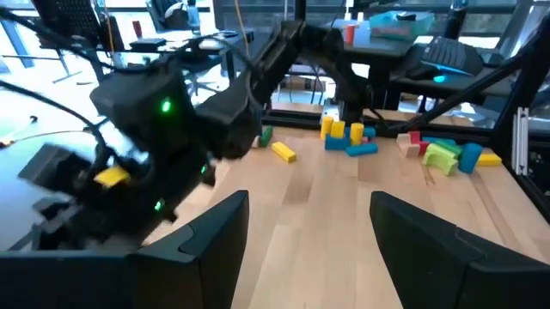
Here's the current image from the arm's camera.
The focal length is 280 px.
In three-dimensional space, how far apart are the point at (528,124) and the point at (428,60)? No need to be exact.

45 cm

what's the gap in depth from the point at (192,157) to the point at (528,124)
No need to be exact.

33 cm

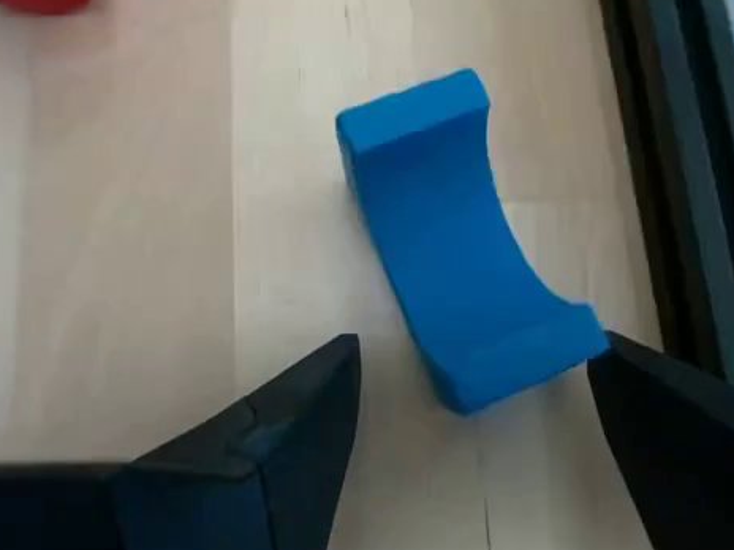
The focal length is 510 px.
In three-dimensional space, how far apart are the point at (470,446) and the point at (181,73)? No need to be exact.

12 cm

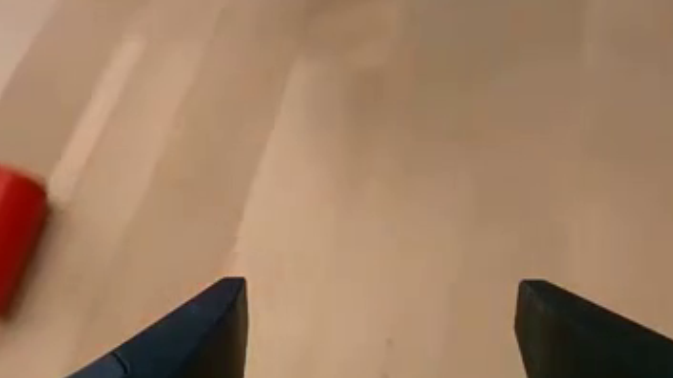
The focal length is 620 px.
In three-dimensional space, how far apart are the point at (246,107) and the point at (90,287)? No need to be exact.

11 cm

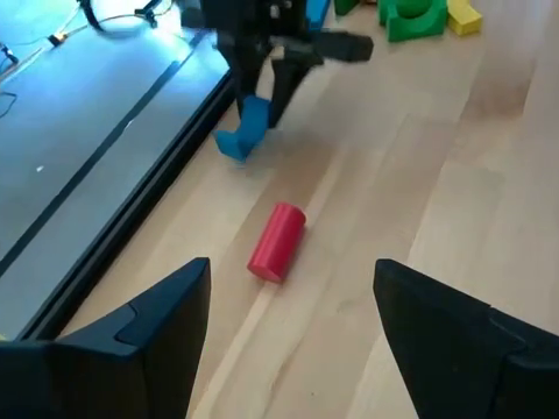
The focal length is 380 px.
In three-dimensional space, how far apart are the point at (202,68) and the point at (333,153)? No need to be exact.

191 cm

